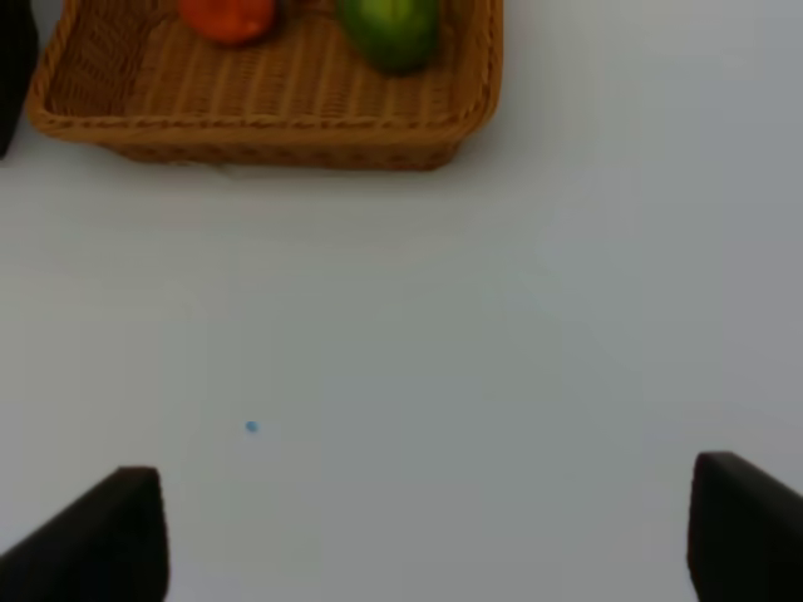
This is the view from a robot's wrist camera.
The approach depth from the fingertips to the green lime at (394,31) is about 43 cm.
